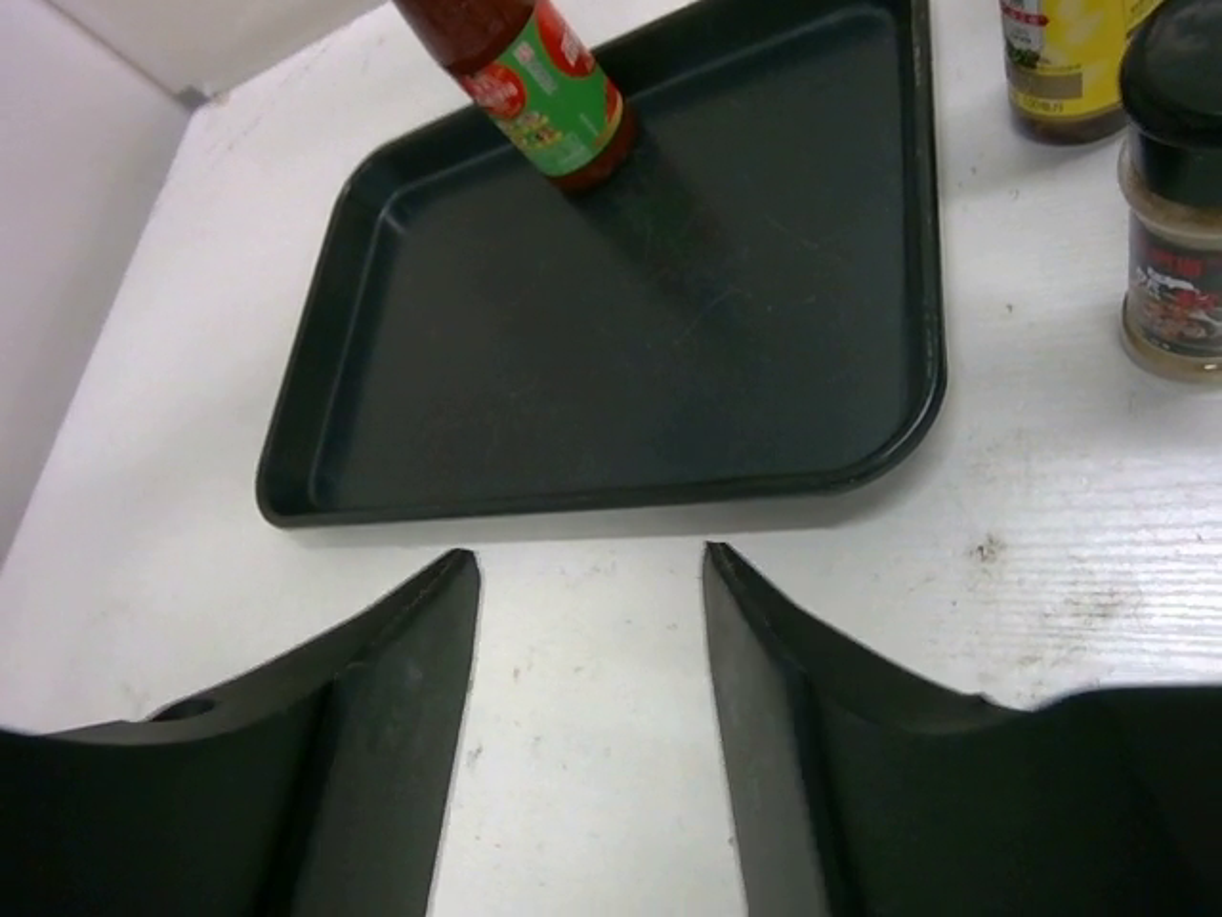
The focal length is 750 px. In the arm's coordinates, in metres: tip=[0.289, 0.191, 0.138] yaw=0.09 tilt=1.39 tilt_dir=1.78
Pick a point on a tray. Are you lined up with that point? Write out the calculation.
Tray: pixel (707, 329)
Spot straight below the gripper: (802, 668)
Error right in the picture: about -0.020 m
Error up in the picture: about 0.136 m
Picture right, in the arm's axes = (cos(yaw), sin(yaw)) = (cos(0.09), sin(0.09)) = (0.996, 0.090)
Picture up, in the arm's axes = (-sin(yaw), cos(yaw)) = (-0.090, 0.996)
Move = error right * picture right + error up * picture up = -0.020 * (0.996, 0.090) + 0.136 * (-0.090, 0.996) = (-0.032, 0.134) m
Target = tip + move = (0.289, 0.191) + (-0.032, 0.134) = (0.257, 0.325) m
Distance to move = sqrt((-0.032)^2 + 0.134^2) = 0.138 m
Lined up (within 0.02 m)? 0.138 >= 0.02, so no
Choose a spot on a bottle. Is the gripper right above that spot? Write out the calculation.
Bottle: pixel (510, 52)
Spot straight below the gripper: (802, 668)
Error right in the picture: about -0.056 m
Error up in the picture: about 0.237 m
Picture right, in the arm's axes = (cos(yaw), sin(yaw)) = (cos(0.09), sin(0.09)) = (0.996, 0.090)
Picture up, in the arm's axes = (-sin(yaw), cos(yaw)) = (-0.090, 0.996)
Move = error right * picture right + error up * picture up = -0.056 * (0.996, 0.090) + 0.237 * (-0.090, 0.996) = (-0.077, 0.231) m
Target = tip + move = (0.289, 0.191) + (-0.077, 0.231) = (0.212, 0.422) m
Distance to move = sqrt((-0.077)^2 + 0.231^2) = 0.243 m
Lined up (within 0.02 m)? 0.243 >= 0.02, so no
